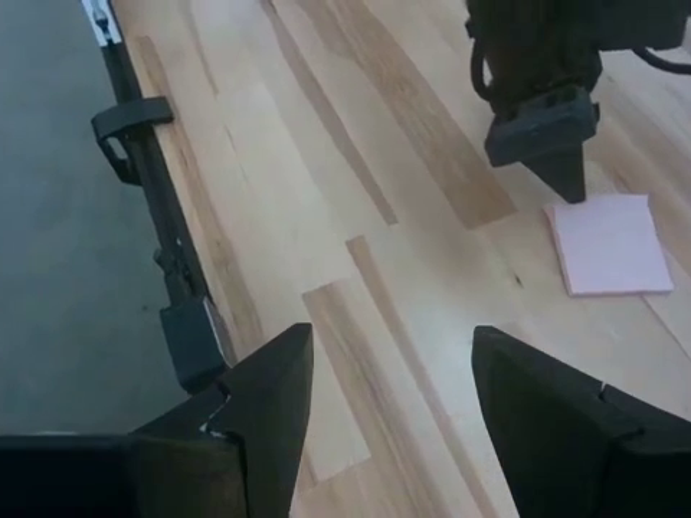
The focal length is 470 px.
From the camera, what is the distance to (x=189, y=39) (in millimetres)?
428

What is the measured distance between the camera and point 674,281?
33.2 centimetres

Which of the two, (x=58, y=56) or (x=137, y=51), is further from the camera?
(x=58, y=56)

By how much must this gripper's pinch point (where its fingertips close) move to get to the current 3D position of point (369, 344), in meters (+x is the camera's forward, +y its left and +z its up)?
(0.192, -0.004, -0.036)

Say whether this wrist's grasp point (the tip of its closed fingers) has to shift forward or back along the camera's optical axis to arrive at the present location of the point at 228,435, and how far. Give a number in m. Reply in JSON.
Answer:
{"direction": "back", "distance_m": 0.051}

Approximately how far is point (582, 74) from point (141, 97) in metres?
0.334

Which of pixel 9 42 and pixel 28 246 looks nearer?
pixel 28 246

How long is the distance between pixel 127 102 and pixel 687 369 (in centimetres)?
45.3

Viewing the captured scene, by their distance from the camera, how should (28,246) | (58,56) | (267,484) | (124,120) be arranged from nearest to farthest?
1. (267,484)
2. (124,120)
3. (28,246)
4. (58,56)

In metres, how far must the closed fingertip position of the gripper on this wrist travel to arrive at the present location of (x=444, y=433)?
0.194

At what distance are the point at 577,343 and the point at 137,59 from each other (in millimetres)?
423

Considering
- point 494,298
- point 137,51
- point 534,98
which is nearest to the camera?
point 534,98

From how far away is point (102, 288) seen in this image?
117.3cm

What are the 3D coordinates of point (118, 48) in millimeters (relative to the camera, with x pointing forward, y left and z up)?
(417, 203, 188)

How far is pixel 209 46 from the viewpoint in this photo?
42.4 cm

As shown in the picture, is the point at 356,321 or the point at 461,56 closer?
the point at 356,321

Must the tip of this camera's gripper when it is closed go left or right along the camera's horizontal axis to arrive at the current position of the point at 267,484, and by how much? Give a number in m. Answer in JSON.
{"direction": "left", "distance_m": 0.024}

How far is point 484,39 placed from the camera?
28.5 centimetres

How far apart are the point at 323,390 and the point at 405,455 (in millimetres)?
61

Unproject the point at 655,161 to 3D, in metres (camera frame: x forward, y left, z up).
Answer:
(0.384, -0.259, 0.081)

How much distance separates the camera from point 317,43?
433mm

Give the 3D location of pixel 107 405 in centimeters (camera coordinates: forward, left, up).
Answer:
(104.3, 53.5, -32.8)

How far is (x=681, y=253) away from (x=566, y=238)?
0.091m

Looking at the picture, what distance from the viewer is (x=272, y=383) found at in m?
0.074

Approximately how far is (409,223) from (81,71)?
5.175ft

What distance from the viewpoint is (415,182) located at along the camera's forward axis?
363 mm

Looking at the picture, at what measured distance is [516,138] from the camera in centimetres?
25.2
